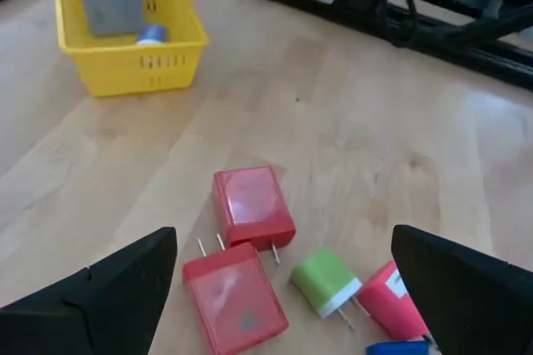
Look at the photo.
Q: Suppose the photo is turned upside down. Does the green charger located at column 326, row 281 end up nearer the top than the red block located at column 256, row 222?
A: yes
Q: If you slide a sheet of paper down over the printed photo from its top edge, which of the pink charger located at column 383, row 296 or the red block located at column 256, row 222 gets hidden first?
A: the red block
Q: Name the side of the red block located at column 256, row 222 where the pink charger located at column 383, row 296 isn't, left or right.
A: left
Q: When the wrist drifts left in the image from above the pink charger located at column 383, row 296, is it going toward or away from the red block located at column 256, row 222?
A: toward
